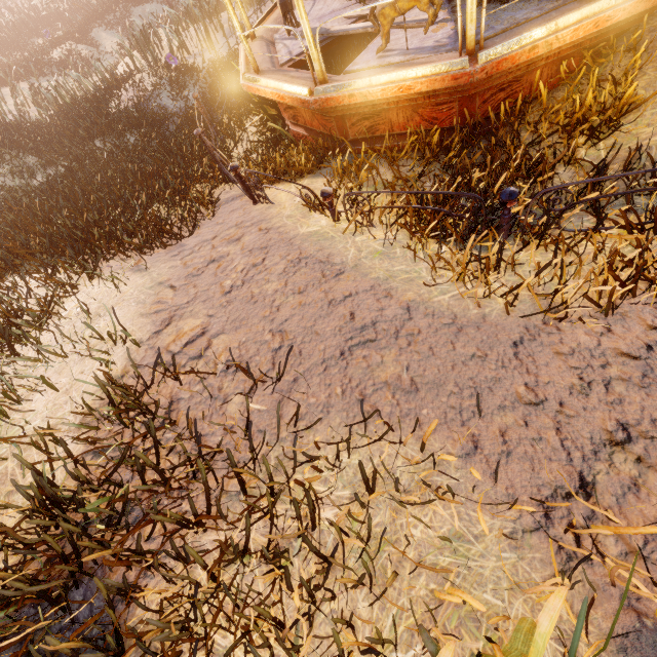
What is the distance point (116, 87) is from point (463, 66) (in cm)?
1168

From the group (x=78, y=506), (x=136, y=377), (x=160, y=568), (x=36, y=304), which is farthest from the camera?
(x=36, y=304)

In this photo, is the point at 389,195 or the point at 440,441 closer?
the point at 440,441

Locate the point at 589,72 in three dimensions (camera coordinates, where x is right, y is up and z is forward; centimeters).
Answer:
(328, 321, 412)

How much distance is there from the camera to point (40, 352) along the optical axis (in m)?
3.43

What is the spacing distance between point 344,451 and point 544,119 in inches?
191

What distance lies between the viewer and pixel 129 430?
2.86 metres

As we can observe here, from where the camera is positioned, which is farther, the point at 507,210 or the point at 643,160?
the point at 643,160

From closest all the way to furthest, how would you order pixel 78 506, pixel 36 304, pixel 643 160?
pixel 78 506
pixel 643 160
pixel 36 304

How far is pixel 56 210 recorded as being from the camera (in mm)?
6074

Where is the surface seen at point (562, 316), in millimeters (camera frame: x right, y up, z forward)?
(1963, 99, 2762)

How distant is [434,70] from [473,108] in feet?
3.04

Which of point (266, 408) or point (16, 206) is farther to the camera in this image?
point (16, 206)

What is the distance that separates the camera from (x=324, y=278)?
3.47 meters

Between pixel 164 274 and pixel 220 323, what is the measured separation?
1.61m

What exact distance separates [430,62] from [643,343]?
3.85m

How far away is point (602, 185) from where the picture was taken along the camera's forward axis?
336 cm

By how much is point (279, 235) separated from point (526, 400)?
131 inches

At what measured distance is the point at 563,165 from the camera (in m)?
3.94

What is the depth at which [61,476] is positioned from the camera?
107 inches

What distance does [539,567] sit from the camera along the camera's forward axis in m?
1.81

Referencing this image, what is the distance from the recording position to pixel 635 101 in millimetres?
3625

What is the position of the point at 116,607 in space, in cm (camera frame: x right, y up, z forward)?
(-133, -175, 206)
